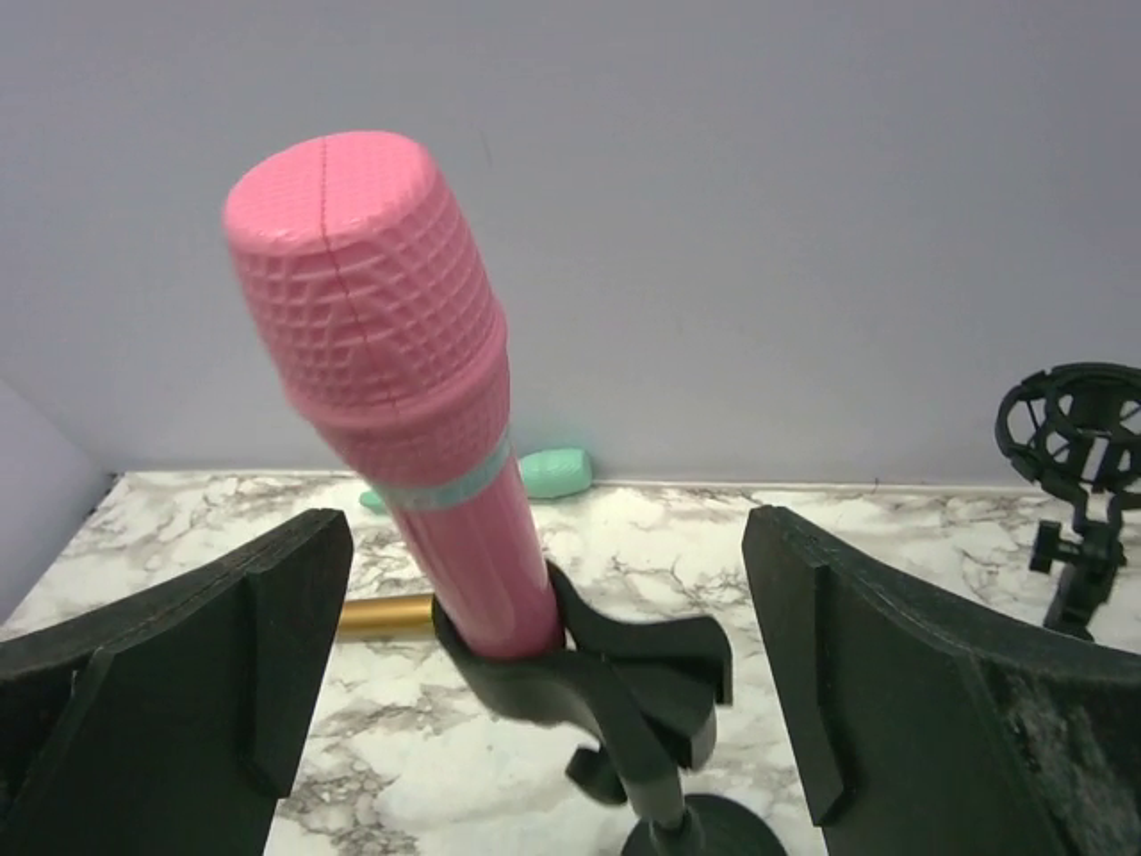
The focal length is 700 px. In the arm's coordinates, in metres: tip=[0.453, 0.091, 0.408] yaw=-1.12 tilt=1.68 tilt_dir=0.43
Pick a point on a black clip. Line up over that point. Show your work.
Black clip: pixel (599, 671)
Going straight down, the gripper lands at: (613, 687)
Offset right in the image ≈ -0.003 m
Offset up in the image ≈ 0.005 m
Image right, in the arm's axes = (cos(yaw), sin(yaw)) = (cos(-1.12), sin(-1.12)) = (0.436, -0.900)
Image up, in the arm's axes = (-sin(yaw), cos(yaw)) = (0.900, 0.436)
Move = offset right × image right + offset up × image up = -0.003 × (0.436, -0.900) + 0.005 × (0.900, 0.436) = (0.003, 0.005) m
Goal = tip + move = (0.453, 0.091) + (0.003, 0.005) = (0.456, 0.096) m
Length of the move = √(0.003² + 0.005²) = 0.006 m
Lined up before the move (within 0.02 m)? 0.006 < 0.02, so yes
